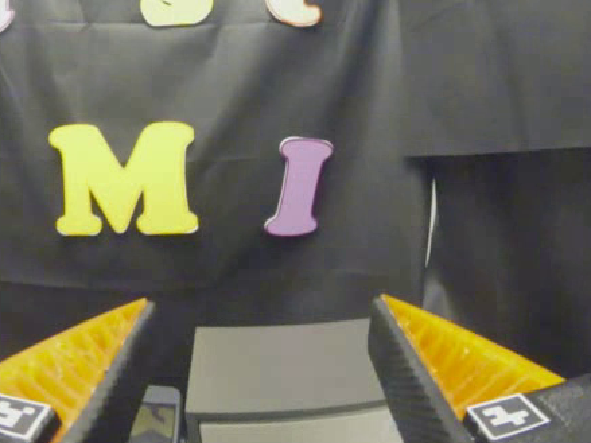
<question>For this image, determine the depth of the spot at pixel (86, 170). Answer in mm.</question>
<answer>I'd say 803 mm.</answer>
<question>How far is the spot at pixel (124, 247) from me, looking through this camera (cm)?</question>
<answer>Maybe 85.8 cm.</answer>
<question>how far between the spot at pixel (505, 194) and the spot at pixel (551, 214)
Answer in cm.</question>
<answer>About 13.2 cm apart.</answer>
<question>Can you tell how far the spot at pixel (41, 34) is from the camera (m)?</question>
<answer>Maybe 0.722 m.</answer>
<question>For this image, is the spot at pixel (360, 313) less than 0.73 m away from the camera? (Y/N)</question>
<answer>N</answer>
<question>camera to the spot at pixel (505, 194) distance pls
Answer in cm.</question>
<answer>The depth is 88.8 cm.</answer>
